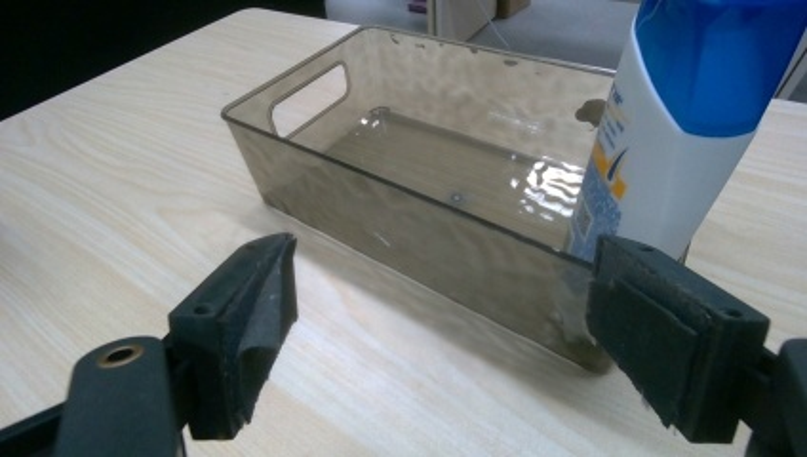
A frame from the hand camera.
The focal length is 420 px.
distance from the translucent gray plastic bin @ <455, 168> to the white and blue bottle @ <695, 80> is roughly 8 inches
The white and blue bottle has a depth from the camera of 4 inches.
